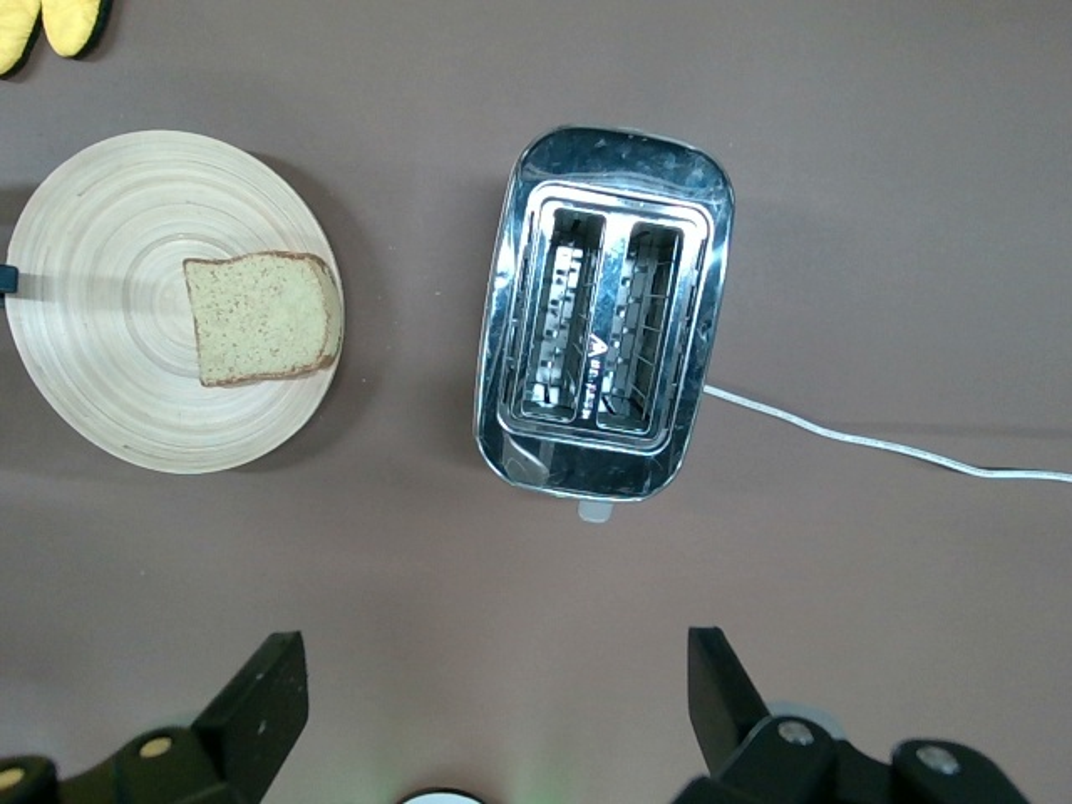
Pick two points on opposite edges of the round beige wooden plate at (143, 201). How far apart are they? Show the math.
Physical size ≈ 30.1 cm
Edge pixels: (161, 470), (183, 132)
Size in pixels = √((183 - 161)² + (470 - 132)²) = 339 px
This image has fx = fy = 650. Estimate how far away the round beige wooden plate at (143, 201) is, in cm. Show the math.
Distance = focal length × physical size / size in pixels = 650 × 30.1 / 339 = 57.7 cm
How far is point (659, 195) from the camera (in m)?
0.419
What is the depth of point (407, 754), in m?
0.686
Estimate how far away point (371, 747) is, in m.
0.685
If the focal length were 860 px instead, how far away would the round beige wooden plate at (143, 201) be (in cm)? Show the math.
Distance = focal length × physical size / size in pixels = 860 × 30.1 / 339 = 76.4 cm
